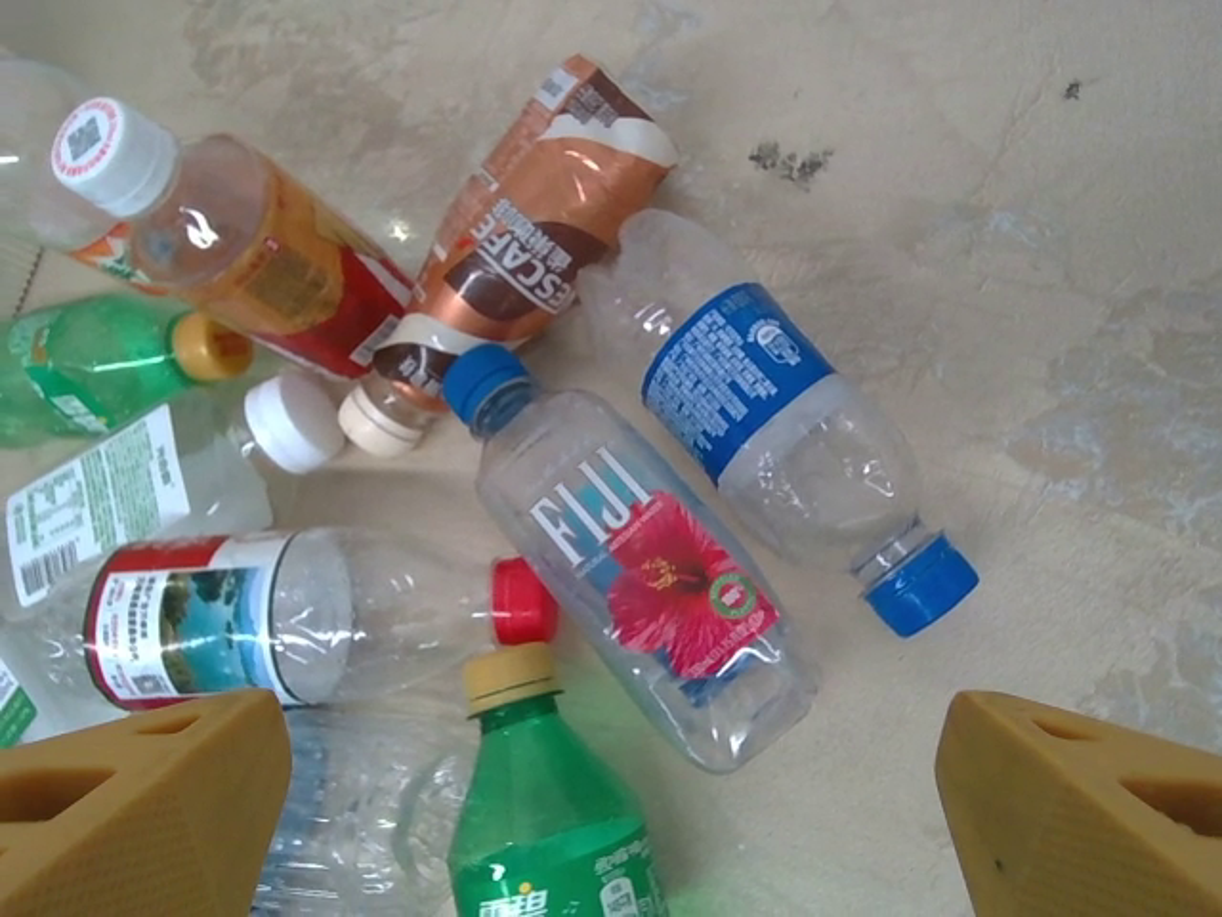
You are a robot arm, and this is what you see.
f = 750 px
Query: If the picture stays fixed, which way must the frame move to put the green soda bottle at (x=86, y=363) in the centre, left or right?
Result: Left.
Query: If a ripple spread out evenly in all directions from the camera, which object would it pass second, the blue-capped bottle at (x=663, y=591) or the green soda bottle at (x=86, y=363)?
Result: The green soda bottle.
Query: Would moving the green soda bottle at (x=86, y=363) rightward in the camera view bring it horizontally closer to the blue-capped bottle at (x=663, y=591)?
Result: Yes.
